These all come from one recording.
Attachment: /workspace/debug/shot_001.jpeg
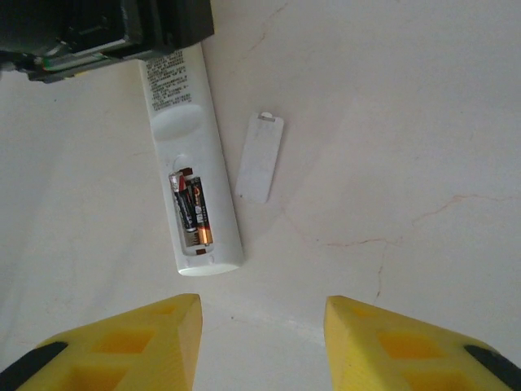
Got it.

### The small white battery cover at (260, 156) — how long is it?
about 0.062 m

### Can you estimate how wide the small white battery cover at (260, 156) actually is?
about 0.025 m

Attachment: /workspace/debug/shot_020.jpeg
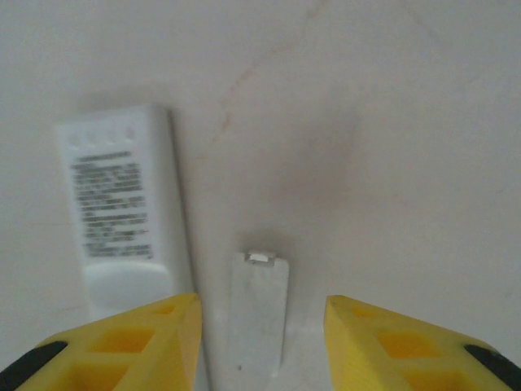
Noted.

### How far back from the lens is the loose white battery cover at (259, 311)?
about 0.140 m

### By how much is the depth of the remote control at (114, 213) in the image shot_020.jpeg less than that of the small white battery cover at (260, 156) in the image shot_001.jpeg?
0.089 m

